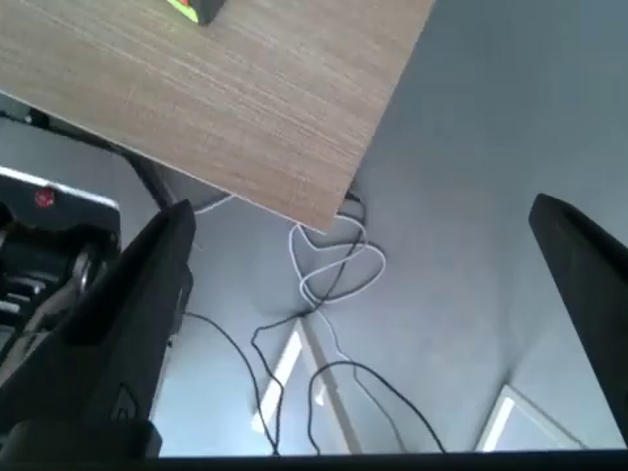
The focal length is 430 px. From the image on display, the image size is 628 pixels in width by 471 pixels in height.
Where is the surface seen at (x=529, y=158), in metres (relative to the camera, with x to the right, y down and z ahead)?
(0.598, -0.213, 1.168)

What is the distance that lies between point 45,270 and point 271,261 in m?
0.49

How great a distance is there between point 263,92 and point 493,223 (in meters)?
1.00

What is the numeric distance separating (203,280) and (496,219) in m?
0.81

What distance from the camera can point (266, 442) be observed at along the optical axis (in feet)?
3.80

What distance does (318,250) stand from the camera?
111.4cm

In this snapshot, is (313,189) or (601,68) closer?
(313,189)

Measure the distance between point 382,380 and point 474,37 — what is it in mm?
941

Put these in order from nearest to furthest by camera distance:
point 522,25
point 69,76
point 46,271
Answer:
point 69,76 → point 46,271 → point 522,25

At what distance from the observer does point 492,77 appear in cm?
110.7

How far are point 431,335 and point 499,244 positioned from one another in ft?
1.06

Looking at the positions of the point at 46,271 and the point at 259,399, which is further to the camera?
the point at 259,399

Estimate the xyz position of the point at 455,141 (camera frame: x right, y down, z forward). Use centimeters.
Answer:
(37.6, -24.7, 112.0)

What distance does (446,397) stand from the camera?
1239mm

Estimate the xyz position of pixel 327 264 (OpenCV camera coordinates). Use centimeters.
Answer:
(3.8, 7.7, 112.4)

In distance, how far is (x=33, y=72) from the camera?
1.053 ft

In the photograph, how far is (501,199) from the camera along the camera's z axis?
1173mm

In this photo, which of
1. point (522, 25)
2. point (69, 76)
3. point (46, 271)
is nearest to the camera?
point (69, 76)

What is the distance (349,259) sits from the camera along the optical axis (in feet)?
3.70

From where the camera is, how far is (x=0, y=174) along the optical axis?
0.75m

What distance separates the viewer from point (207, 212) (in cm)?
106.8

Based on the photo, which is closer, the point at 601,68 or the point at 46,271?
the point at 46,271

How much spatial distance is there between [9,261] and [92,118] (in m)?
0.61
